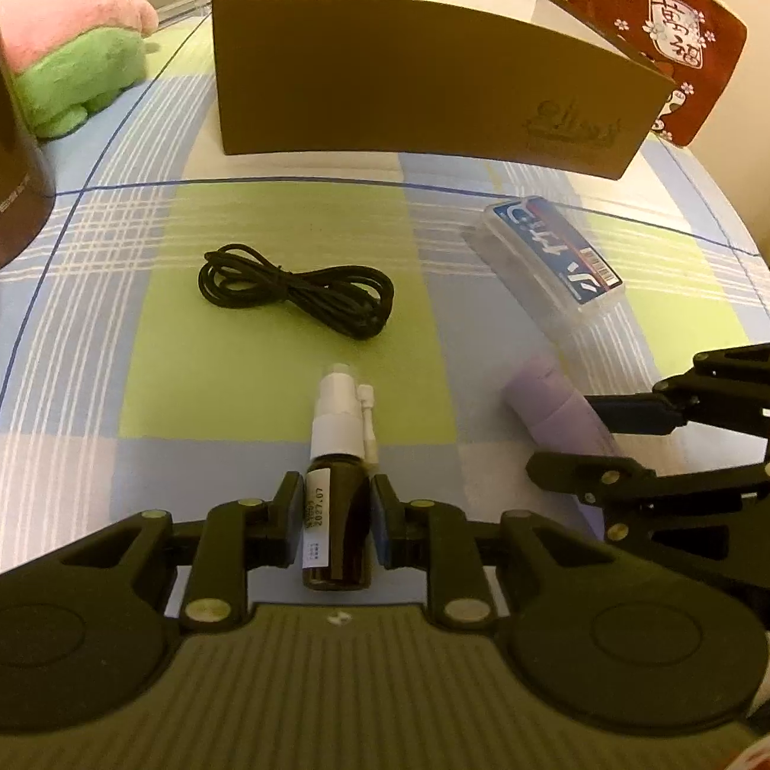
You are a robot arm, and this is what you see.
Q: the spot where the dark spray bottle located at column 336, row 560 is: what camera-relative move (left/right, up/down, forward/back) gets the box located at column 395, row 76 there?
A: Left 0.035m, down 0.240m, back 0.097m.
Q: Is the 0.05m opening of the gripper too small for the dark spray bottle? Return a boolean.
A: False
